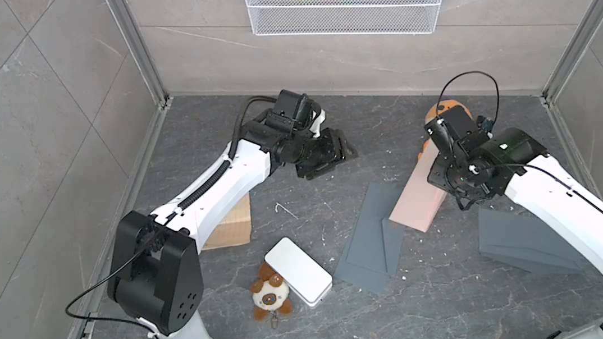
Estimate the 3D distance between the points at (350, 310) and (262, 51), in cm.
71.5
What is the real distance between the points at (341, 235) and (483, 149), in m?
0.50
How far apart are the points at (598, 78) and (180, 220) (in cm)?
108.5
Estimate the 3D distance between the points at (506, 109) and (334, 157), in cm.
68.3
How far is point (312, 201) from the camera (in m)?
1.00
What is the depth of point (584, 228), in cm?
46.7
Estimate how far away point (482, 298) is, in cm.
85.6
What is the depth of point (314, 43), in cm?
115.0
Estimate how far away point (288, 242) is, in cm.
88.2
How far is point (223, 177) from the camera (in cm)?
54.4
